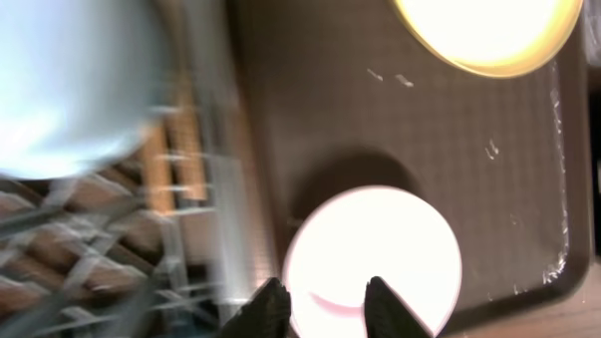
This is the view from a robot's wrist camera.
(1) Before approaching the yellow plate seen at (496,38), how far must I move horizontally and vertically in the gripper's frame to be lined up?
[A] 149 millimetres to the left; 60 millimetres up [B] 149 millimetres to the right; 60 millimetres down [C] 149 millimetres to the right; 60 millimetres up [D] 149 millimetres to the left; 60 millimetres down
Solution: C
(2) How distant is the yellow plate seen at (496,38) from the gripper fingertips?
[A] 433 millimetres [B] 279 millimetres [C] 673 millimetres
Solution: B
